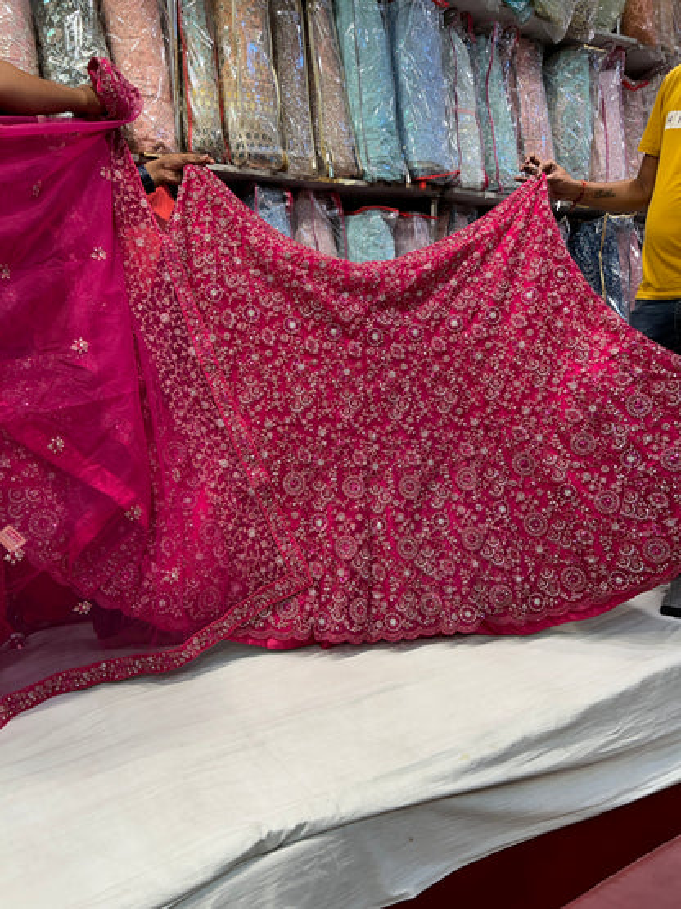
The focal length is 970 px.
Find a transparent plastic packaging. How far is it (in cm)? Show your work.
Location: (462, 107)
Opposite edges: (450, 17), (472, 189)
Span in the image = sqrt((472 - 450)^2 + (189 - 17)^2) = 173 px
True span ≈ 45.0 cm
Depth = focal length * true span / span in the image = 970 * 45.0 / 173 = 252.3 cm
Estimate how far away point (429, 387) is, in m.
1.765
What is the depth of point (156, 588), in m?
1.586
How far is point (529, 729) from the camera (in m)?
1.456
